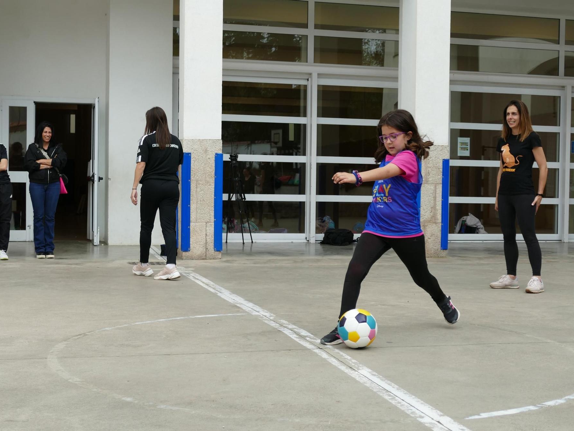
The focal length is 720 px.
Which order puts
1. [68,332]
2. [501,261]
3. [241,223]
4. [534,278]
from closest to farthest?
1. [68,332]
2. [534,278]
3. [501,261]
4. [241,223]

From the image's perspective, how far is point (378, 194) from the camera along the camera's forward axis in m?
5.16

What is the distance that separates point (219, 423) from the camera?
3.29 m

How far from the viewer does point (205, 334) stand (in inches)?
204

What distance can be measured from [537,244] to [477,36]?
25.3 ft

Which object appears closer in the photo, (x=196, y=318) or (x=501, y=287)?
(x=196, y=318)

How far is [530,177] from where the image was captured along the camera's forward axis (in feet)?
24.7

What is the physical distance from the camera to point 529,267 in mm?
9774

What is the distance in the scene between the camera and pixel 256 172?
1337cm

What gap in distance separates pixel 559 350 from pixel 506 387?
1087 mm

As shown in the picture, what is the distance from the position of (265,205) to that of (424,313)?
749 centimetres

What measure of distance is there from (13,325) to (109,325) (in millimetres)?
721

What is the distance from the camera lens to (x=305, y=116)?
44.4 feet

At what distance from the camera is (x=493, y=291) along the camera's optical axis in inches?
299

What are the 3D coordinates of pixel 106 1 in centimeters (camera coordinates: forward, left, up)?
(1239, 313, 369)

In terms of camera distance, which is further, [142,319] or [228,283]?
[228,283]

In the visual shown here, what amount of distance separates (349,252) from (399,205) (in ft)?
21.4

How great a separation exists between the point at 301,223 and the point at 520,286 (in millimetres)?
6104

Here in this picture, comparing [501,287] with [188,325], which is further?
[501,287]

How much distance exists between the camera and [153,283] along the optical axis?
25.6ft

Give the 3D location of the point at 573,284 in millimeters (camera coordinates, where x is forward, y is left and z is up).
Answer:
(8179, -3239, -781)

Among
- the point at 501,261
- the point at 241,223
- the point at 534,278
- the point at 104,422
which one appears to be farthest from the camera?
the point at 241,223

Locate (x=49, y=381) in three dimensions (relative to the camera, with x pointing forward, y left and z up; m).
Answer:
(3.92, 1.30, -0.91)
